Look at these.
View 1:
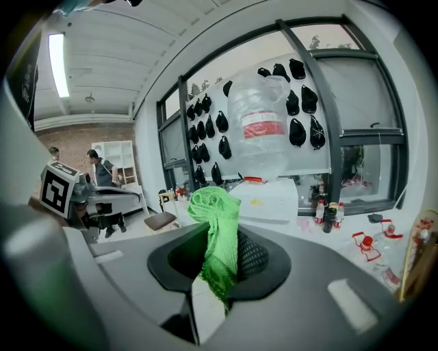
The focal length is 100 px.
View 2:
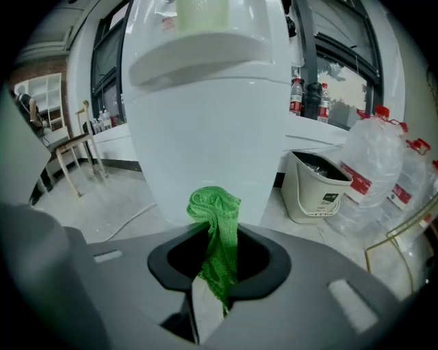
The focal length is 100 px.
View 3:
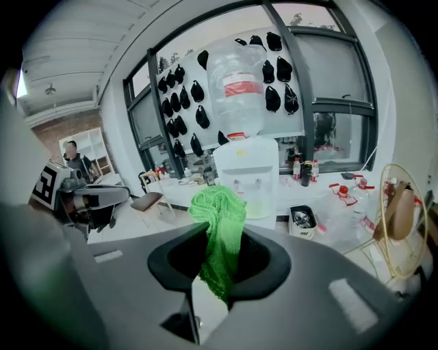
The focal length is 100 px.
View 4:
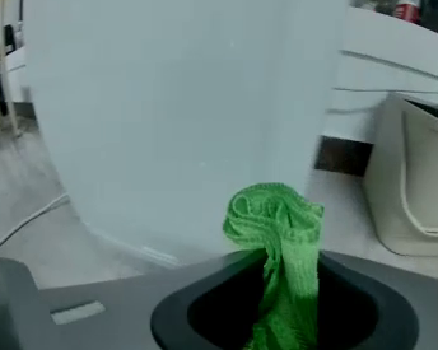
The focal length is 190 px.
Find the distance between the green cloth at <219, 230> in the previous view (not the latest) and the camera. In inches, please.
Roughly 3.6 inches
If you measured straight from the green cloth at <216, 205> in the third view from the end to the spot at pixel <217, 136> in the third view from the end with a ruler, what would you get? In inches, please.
Roughly 3.8 inches
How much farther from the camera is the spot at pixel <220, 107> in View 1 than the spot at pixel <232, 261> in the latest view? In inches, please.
40.4 inches
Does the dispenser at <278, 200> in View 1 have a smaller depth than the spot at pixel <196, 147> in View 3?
Yes
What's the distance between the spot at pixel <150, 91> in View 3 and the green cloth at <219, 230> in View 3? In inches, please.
Roughly 75.7 inches
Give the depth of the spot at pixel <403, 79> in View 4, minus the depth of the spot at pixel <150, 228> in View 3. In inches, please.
-36.2 inches
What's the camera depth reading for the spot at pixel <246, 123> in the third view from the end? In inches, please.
Roughly 5.1 inches
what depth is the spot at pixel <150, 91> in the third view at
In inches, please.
Roughly 43.3 inches
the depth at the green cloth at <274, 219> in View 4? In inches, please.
Roughly 4.0 inches
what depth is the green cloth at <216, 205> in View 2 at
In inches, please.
Roughly 4.1 inches
